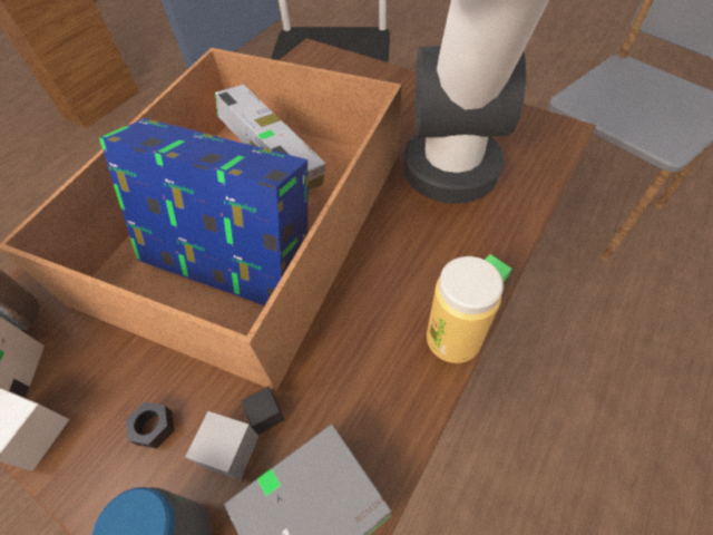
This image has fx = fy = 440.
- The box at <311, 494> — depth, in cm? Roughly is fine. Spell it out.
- thirty-six centimetres
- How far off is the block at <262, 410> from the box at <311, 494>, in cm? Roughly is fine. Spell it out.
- ten centimetres
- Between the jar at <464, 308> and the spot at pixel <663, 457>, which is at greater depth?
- the spot at pixel <663, 457>
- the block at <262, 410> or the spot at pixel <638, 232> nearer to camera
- the block at <262, 410>
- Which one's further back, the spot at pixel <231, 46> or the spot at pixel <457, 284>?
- the spot at pixel <231, 46>
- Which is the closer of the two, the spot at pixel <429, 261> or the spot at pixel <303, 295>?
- the spot at pixel <303, 295>
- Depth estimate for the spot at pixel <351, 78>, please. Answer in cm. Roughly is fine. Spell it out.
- sixty centimetres
